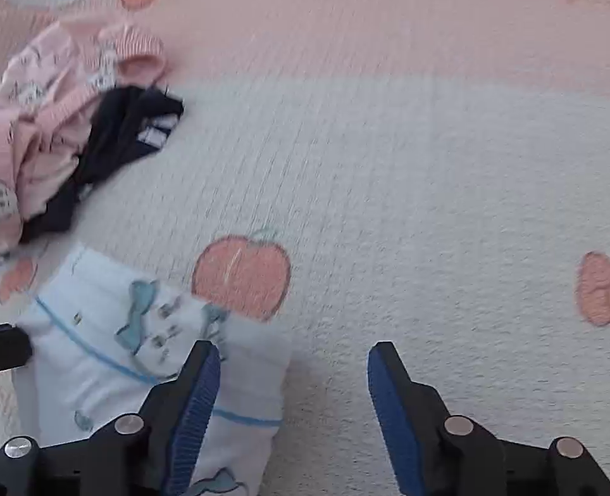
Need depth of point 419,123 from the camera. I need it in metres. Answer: Approx. 0.198 m.
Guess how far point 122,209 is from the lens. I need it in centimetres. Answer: Approx. 23.4 cm.
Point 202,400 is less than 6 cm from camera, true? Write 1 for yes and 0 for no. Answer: 0
